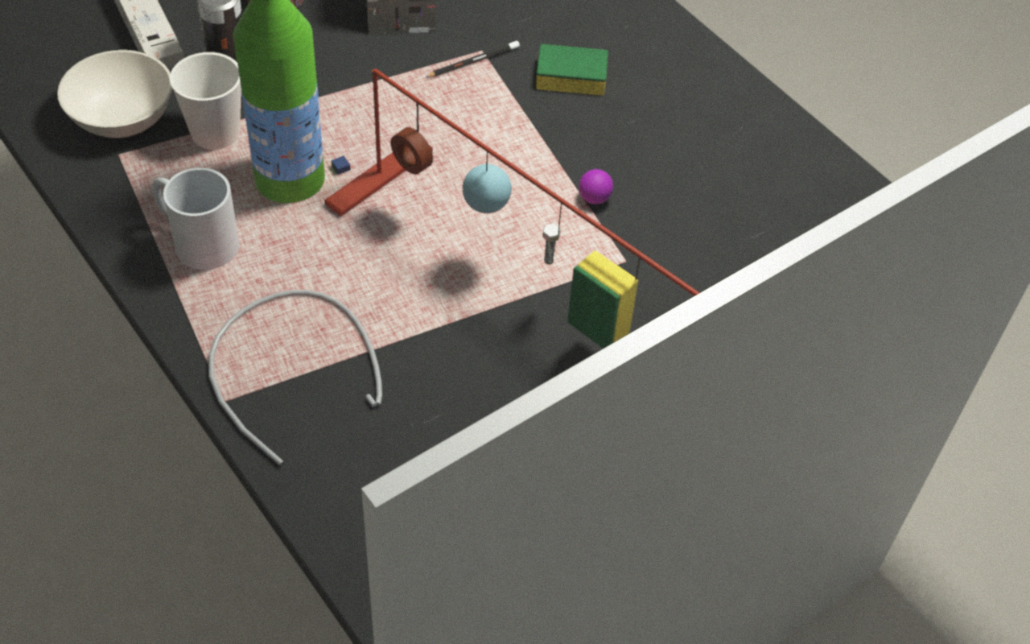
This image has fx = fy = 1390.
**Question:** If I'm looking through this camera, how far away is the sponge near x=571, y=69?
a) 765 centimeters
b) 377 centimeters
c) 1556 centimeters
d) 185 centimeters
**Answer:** d

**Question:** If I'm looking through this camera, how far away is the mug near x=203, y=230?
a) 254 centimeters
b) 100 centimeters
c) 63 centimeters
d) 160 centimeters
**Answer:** d

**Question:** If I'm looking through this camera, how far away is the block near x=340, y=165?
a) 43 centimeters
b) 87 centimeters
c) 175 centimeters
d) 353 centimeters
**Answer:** c

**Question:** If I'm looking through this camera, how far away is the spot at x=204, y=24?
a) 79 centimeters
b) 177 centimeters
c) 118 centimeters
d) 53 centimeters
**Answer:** b

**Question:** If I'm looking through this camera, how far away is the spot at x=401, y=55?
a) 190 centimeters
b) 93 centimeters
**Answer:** a

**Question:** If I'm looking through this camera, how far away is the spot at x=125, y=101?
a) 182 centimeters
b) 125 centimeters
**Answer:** a

